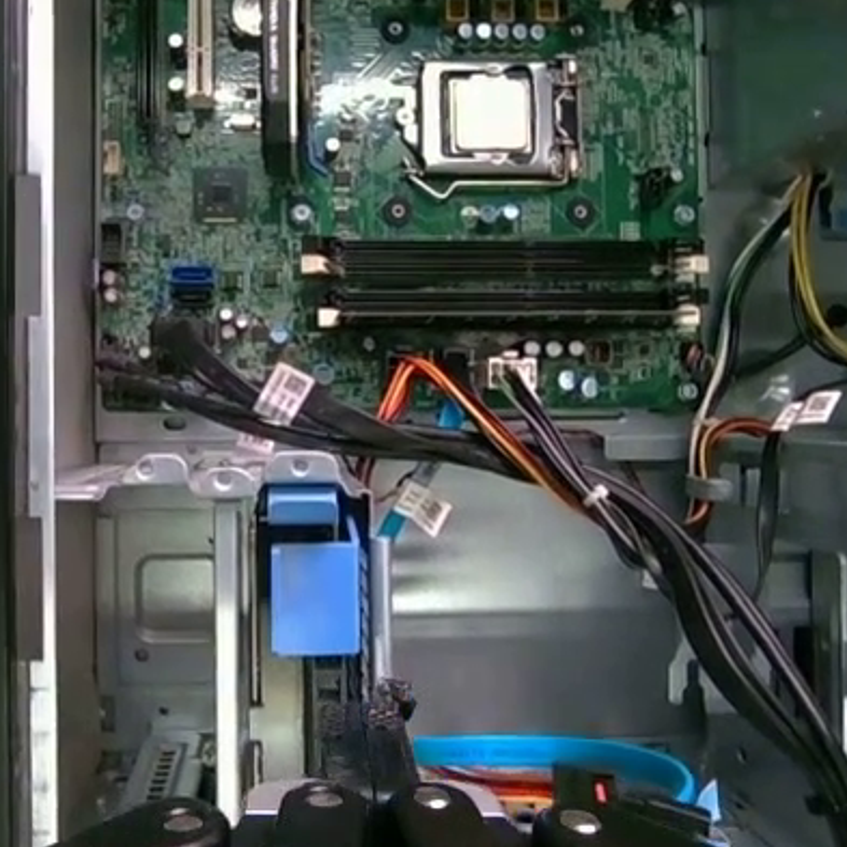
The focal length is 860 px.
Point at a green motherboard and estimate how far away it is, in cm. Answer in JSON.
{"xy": [412, 87], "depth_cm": 34.4}
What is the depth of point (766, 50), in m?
0.316
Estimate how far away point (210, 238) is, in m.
0.340
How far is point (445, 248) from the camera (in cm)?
33.8
